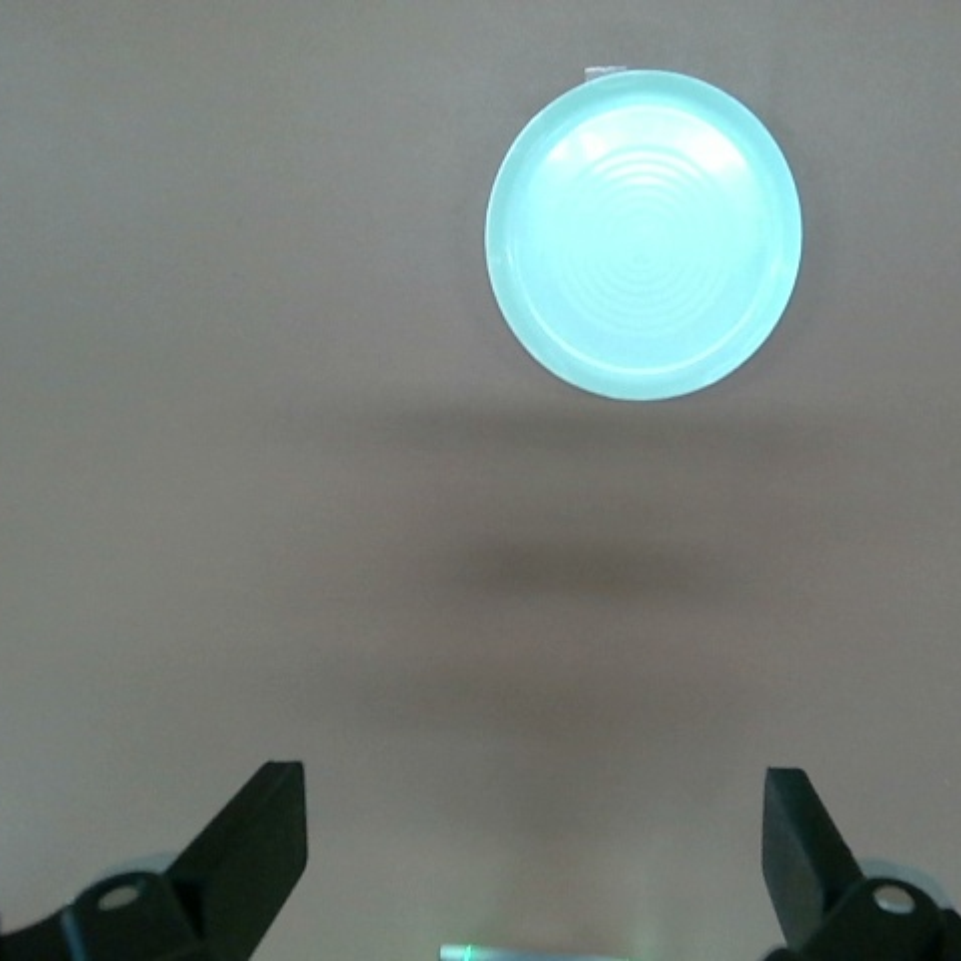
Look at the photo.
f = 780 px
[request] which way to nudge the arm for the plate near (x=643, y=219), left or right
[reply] Right.
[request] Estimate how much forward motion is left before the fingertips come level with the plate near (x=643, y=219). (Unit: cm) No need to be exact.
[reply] About 31 cm.
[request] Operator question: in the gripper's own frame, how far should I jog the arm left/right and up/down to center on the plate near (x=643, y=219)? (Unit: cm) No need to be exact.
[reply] Right 4 cm, up 20 cm.
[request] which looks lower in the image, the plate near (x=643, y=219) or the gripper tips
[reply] The gripper tips.
